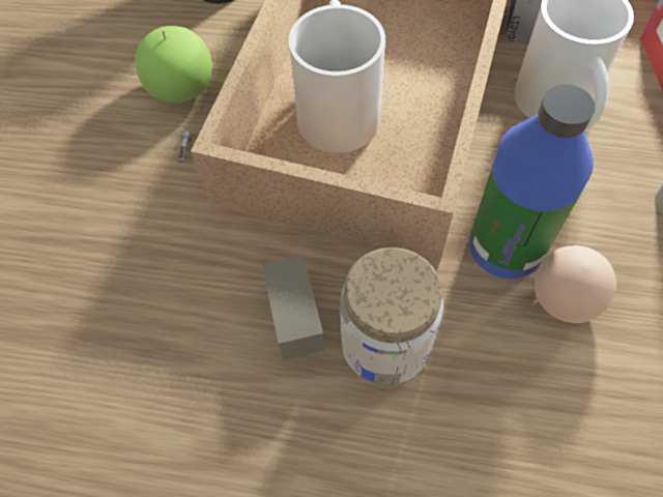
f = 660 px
1. What is the distance between the camera and the mug at (572, 54), in cm?
51.6
2. What is the distance between the camera and the block at (293, 308), in cm?
47.2
3. What is the distance between the camera and the jar at (390, 315), in cm?
40.2
4. What is the distance between the camera and the spot at pixel (289, 239), in cm?
54.1
5. What is the distance between the camera and the spot at pixel (568, 48), in cm?
51.3
6. What is the distance between the camera and the spot at pixel (550, 163), in cm?
40.2
7. Say the depth of the spot at pixel (384, 182). (Unit: cm)
56.2
8. Please report the distance between the lens and the spot at pixel (307, 88). (Unit: cm)
51.8
